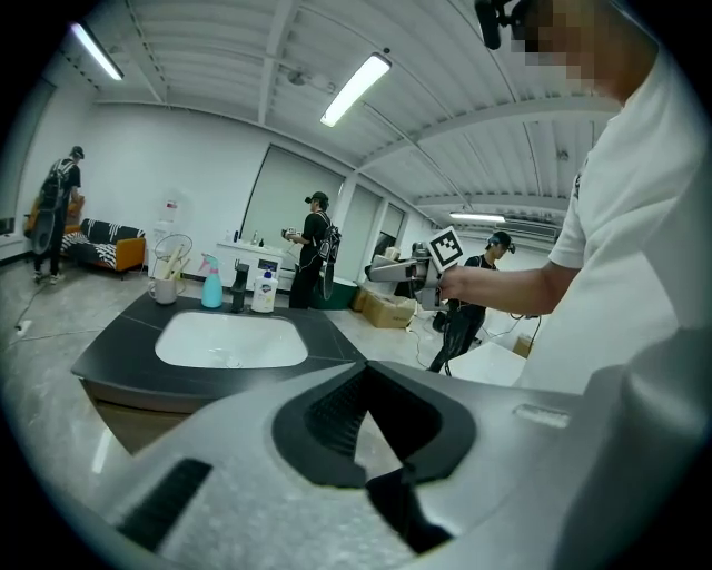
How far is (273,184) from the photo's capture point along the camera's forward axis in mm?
2543

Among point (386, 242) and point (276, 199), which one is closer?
point (276, 199)

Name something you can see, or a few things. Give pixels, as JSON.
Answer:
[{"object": "counter", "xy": [111, 359]}]

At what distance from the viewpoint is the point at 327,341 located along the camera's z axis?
0.60m

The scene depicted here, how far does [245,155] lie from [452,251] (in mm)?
3414

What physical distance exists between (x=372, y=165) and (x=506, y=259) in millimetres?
3522

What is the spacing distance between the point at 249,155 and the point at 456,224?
16.755 ft

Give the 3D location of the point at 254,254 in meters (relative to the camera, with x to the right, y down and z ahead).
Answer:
(-1.522, -0.413, 2.192)

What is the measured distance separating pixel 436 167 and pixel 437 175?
64.9 centimetres

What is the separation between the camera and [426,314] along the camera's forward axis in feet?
13.45

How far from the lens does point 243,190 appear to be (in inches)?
88.47

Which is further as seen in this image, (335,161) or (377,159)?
(335,161)

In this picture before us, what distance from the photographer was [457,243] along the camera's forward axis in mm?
284

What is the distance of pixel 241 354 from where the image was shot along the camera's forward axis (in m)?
0.39

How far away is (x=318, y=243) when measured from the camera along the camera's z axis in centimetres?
178.3

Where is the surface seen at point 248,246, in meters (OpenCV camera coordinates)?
(-1.581, -0.519, 2.126)

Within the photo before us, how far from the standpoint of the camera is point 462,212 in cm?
310.3

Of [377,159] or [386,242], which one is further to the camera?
[386,242]
